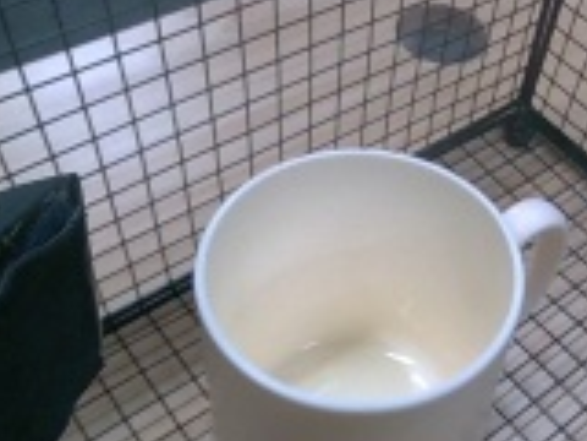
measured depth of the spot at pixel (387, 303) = 11 inches
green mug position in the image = Can't see any green mug
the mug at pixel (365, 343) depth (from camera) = 12 inches
